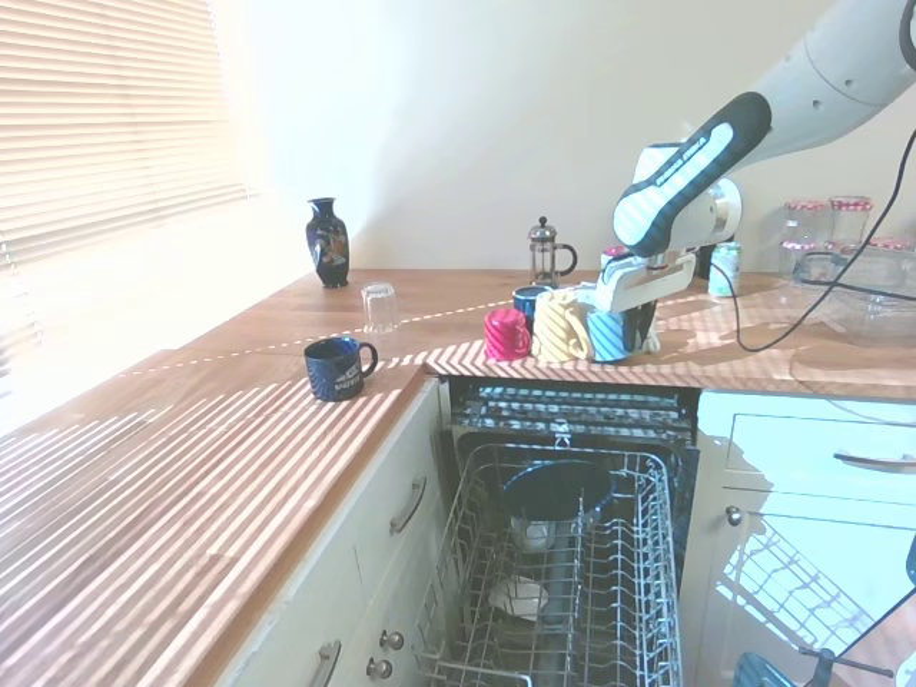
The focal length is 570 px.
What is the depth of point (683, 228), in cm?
74.5
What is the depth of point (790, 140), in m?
0.597
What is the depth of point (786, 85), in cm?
57.7
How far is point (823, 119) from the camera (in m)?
0.571
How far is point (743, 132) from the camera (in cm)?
60.3
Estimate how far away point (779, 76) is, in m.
0.584
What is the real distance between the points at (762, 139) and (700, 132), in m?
0.069
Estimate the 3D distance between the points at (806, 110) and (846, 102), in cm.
3.3
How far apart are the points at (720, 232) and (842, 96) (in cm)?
24.3
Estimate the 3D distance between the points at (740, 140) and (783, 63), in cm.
8.2
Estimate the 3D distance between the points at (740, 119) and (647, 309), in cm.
40.8
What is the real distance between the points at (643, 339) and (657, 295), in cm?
8.8
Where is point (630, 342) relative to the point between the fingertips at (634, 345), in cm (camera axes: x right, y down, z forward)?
-1.0, -0.5, -0.7
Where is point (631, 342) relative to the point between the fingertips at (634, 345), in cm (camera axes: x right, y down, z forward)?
-0.8, -0.5, -1.1
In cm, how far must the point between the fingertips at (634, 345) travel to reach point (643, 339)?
2.0
